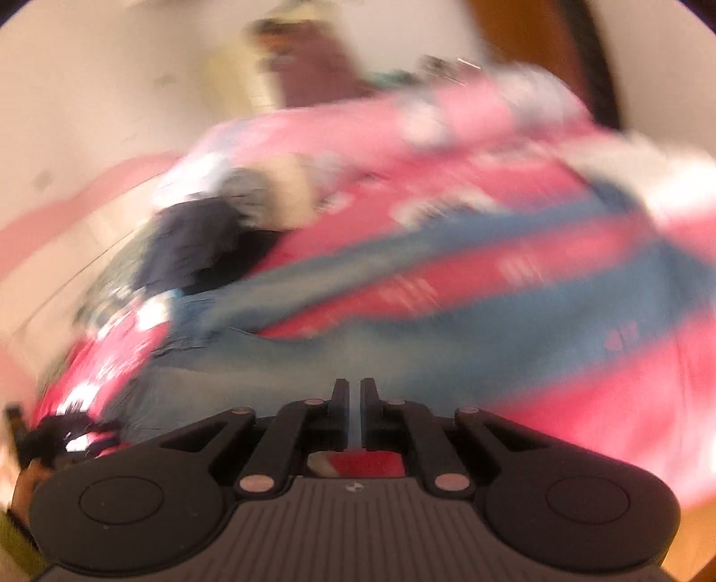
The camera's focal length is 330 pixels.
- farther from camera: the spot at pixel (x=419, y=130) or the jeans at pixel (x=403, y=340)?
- the spot at pixel (x=419, y=130)
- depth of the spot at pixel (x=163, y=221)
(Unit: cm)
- 73.7 centimeters
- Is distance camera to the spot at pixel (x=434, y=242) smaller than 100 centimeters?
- yes
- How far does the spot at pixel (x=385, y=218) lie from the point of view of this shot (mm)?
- 675 millimeters
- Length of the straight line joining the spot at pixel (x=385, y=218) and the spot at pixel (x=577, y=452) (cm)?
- 65.1 centimeters
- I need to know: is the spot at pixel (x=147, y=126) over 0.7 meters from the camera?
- yes
